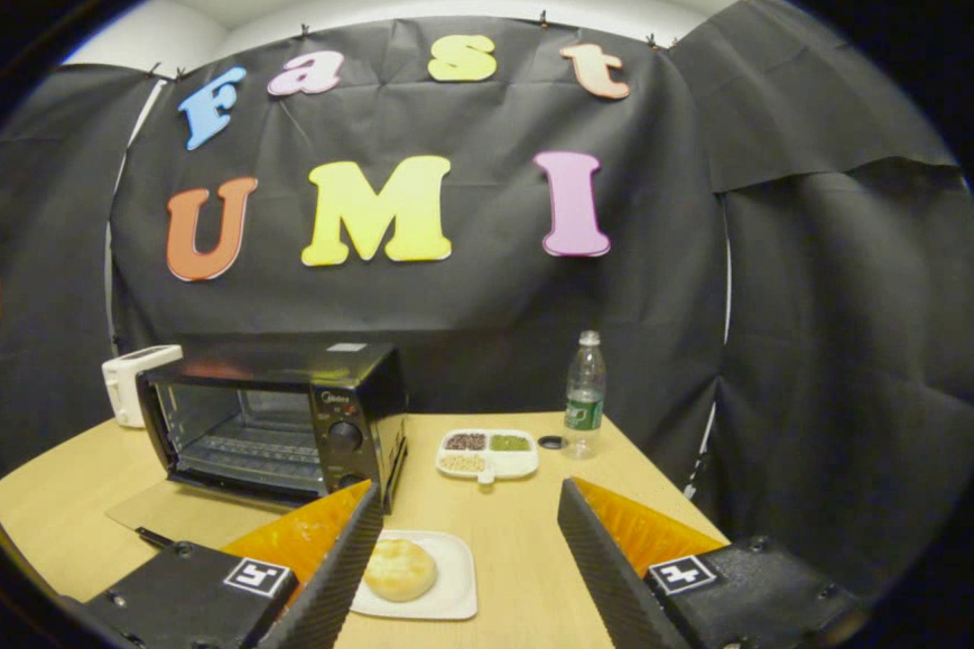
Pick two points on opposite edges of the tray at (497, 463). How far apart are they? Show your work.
True size ≈ 16.8 cm
Opposite edges: (436, 456), (537, 456)
Size in the image = 537 - 436 = 101 px
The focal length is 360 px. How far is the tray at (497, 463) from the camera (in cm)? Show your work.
Depth = focal length × true size / size in the image = 360 × 16.8 / 101 = 59.9 cm
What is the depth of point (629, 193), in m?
0.803
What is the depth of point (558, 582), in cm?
28.9
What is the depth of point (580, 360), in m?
0.562
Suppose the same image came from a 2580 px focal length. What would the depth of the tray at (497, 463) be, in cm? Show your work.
Depth = focal length × true size / size in the image = 2580 × 16.8 / 101 = 429.1 cm
